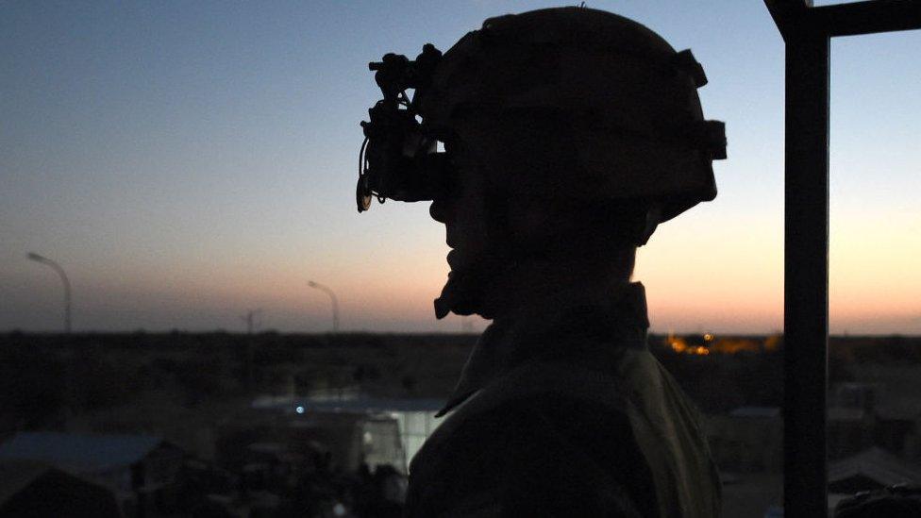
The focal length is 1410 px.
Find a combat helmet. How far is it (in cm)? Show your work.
Location: (582, 109)
Endpoints: (441, 58), (724, 158)
Span in the image = √((724 − 441)² + (158 − 58)²) = 300 px
Physical span ≈ 27.3 cm
Distance = focal length × physical span / span in the image = 1410 × 27.3 / 300 = 128.3 cm
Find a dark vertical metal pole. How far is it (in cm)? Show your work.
Location: (806, 269)
Endpoints: (806, 16), (806, 514)
Span in the image = 514 − 16 = 498 px
Physical span ≈ 62.7 cm
Distance = focal length × physical span / span in the image = 1410 × 62.7 / 498 = 177.5 cm
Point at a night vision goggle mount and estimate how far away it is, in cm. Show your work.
Location: (400, 136)
Endpoints: (396, 200), (406, 58)
Span in the image = √((406 − 396)² + (200 − 58)²) = 142 px
Physical span ≈ 14.2 cm
Distance = focal length × physical span / span in the image = 1410 × 14.2 / 142 = 141.0 cm
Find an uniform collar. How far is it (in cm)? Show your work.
Location: (555, 333)
Endpoints: (436, 414), (645, 301)
Span in the image = √((645 − 436)² + (414 − 301)²) = 238 px
Physical span ≈ 20.9 cm
Distance = focal length × physical span / span in the image = 1410 × 20.9 / 238 = 123.8 cm
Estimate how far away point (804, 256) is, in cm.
177.6
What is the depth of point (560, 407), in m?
1.10
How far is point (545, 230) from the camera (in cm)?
126.6
